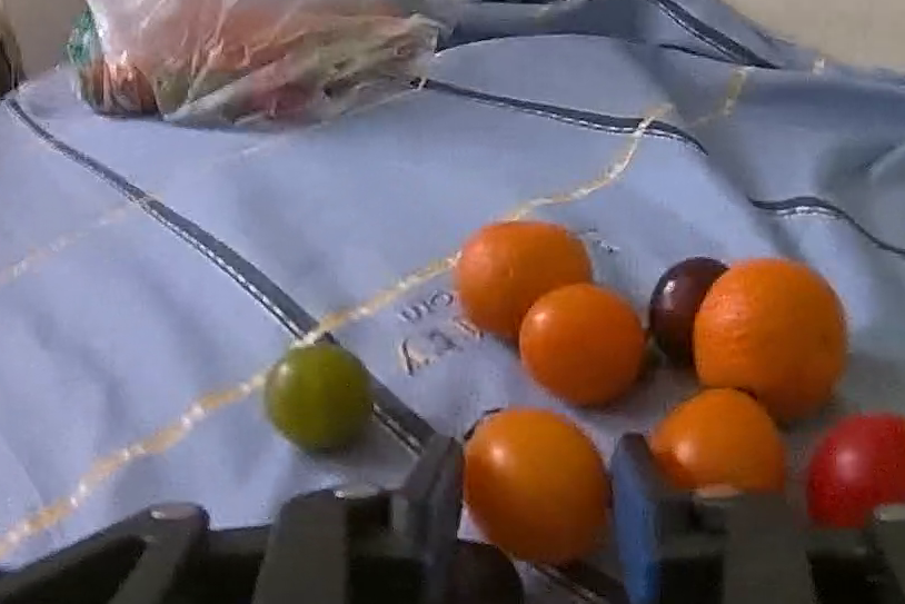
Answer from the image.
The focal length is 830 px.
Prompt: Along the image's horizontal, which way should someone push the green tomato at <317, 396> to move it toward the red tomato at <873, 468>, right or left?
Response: Right

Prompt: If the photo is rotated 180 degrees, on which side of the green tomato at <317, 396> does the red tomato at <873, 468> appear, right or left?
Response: Left

